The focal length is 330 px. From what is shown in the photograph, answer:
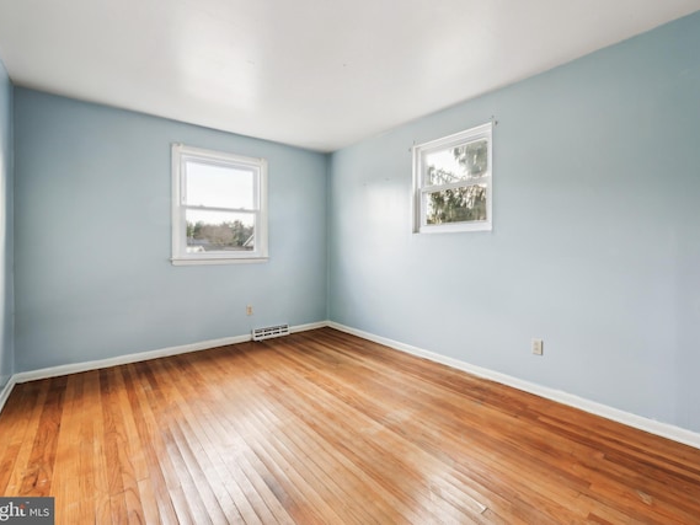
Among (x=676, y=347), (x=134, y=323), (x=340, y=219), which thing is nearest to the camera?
(x=676, y=347)

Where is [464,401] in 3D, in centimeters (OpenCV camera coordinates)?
(88, 107, 253)

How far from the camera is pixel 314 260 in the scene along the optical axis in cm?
491

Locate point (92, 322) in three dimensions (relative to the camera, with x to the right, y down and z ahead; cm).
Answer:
(-248, 59, 334)

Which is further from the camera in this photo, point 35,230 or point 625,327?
point 35,230

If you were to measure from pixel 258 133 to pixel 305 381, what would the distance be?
2965 millimetres

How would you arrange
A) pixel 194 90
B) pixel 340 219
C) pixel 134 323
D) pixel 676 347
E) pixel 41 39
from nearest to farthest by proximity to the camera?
pixel 676 347
pixel 41 39
pixel 194 90
pixel 134 323
pixel 340 219

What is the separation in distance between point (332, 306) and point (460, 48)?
3.57m

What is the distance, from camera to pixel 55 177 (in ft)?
10.3

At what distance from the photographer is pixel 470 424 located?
2191mm

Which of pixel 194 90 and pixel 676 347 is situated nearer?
pixel 676 347

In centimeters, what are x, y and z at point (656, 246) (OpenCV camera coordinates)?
(196, -10, 205)

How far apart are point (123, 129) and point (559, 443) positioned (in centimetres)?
453

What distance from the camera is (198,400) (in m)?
2.63

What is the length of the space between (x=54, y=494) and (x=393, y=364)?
2529mm

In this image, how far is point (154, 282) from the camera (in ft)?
12.0

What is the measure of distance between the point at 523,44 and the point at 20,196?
421 centimetres

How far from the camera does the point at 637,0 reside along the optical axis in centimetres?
181

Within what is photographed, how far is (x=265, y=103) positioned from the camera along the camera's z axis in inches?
129

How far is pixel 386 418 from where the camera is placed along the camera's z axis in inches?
90.7

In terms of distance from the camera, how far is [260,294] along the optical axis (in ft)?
14.4

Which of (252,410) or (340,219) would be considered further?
(340,219)

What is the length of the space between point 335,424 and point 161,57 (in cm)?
289
